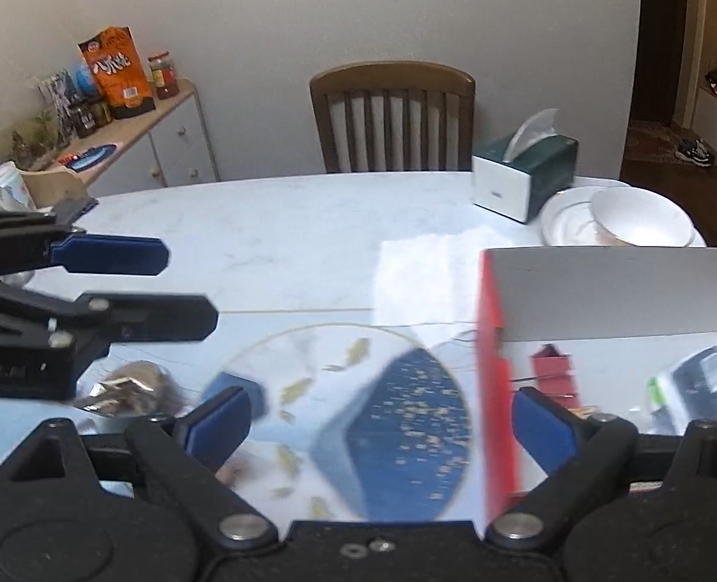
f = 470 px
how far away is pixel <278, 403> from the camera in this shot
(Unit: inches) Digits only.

15.7

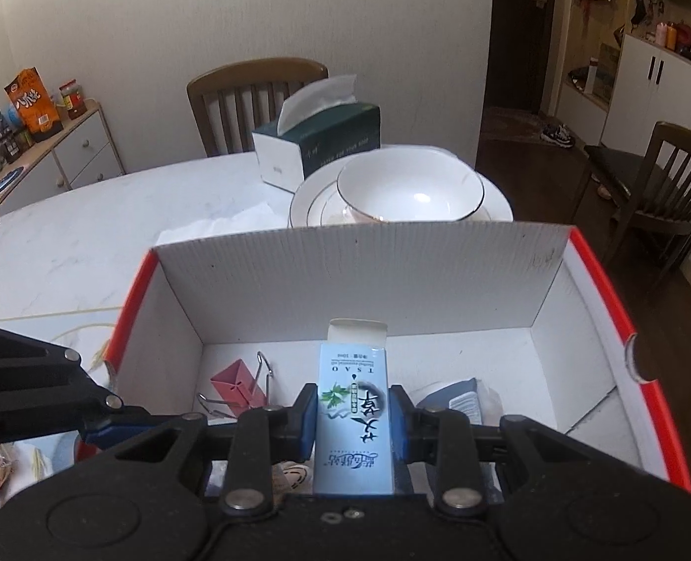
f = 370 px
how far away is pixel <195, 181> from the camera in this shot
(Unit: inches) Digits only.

19.2

